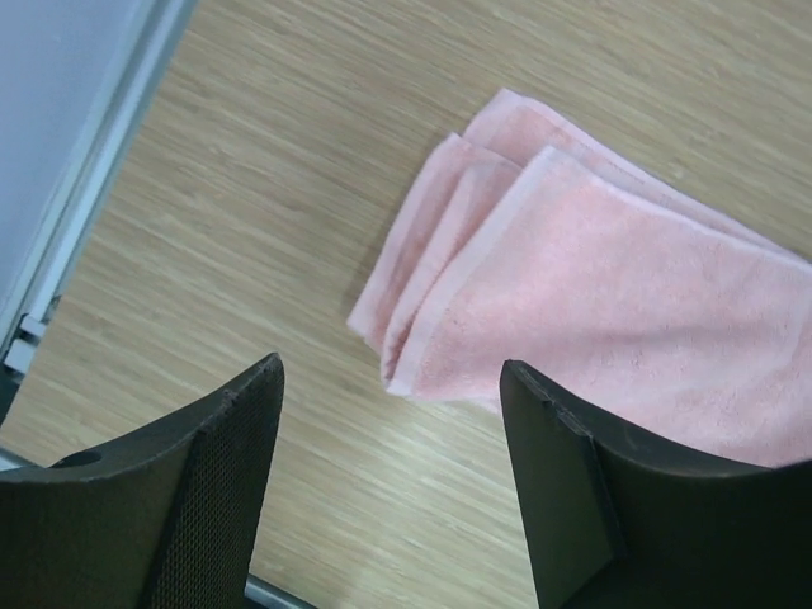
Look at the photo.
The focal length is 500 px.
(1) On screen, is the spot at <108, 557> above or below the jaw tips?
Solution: Below.
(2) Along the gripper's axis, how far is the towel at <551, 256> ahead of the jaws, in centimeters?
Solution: ~15.2 centimeters.
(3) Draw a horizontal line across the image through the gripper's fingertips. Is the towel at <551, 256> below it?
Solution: No.
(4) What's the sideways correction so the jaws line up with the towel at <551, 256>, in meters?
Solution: Right by 0.099 meters.
